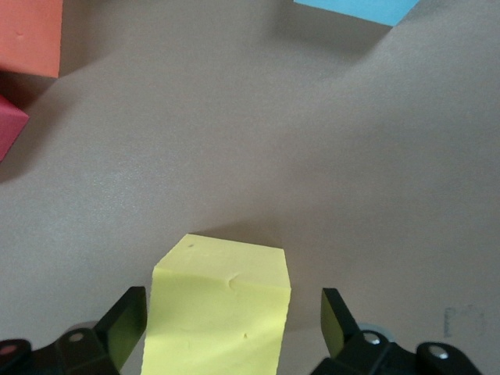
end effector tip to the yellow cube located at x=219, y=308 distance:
1.3 inches.
